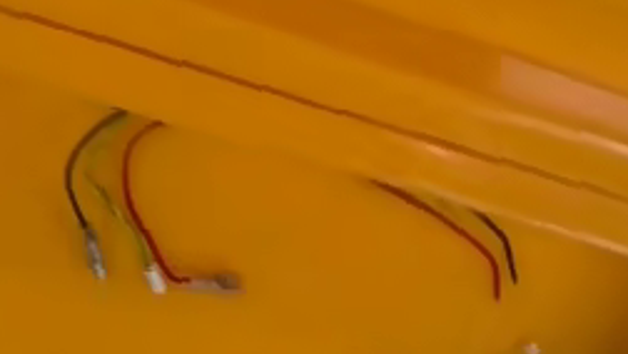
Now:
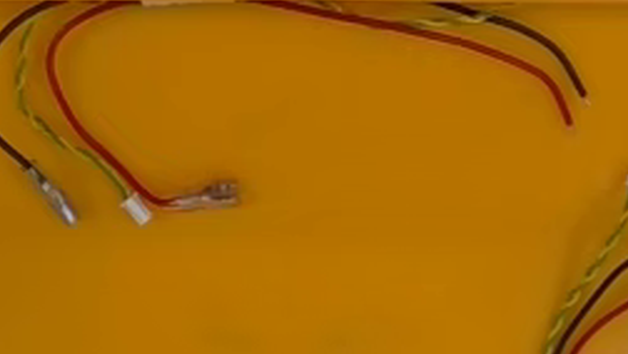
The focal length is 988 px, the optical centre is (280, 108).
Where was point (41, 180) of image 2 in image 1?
[89, 239]
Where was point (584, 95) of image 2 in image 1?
[515, 281]
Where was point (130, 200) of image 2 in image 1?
[152, 271]
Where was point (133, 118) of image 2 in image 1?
[177, 209]
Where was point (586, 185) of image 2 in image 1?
[493, 346]
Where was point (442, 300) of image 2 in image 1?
out of view
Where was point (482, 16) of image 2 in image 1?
[460, 205]
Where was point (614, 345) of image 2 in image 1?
out of view
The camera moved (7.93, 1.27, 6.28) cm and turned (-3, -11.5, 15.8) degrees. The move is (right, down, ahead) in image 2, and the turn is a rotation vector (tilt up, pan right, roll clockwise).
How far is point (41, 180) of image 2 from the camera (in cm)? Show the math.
Same point in image 1: (89, 239)
Lens distortion: small
Corrected for the turn = (89, 239) rotated by (3, 11.5, -15.8) degrees = (323, 205)
Disparity in x = 323 - 41 = 282 px
Pixels from centre = 323 - 280 = 43 px
Depth = (focal length · move right - pixels from centre · move ahead) / disparity = (988 · 7.93 - 43 · 6.28) / 282 = (7834.84 - 270.04) / 282 = 7564.8 / 282 = 26.8 cm
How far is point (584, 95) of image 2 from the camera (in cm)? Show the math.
Same point in image 1: (515, 281)
Lens distortion: small
Corrected for the turn = (515, 281) rotated by (3, 11.5, -15.8) degrees = (769, 136)
Disparity in x = 769 - 584 = 185 px
Pixels from centre = 769 - 280 = 489 px
Depth = (focal length · move right - pixels from centre · move ahead) / disparity = (988 · 7.93 - 489 · 6.28) / 185 = (7834.84 - 3070.92) / 185 = 4763.92 / 185 = 25.8 cm
